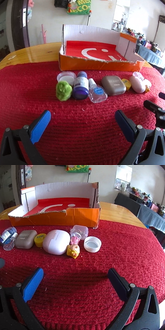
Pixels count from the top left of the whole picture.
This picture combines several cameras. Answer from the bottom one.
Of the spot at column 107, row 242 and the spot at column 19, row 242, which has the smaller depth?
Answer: The spot at column 19, row 242
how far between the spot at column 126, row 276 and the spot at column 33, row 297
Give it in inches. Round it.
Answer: 5 inches
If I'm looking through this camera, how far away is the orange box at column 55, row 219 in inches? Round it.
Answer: 6 inches
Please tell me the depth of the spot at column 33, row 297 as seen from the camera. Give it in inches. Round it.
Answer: 3 inches
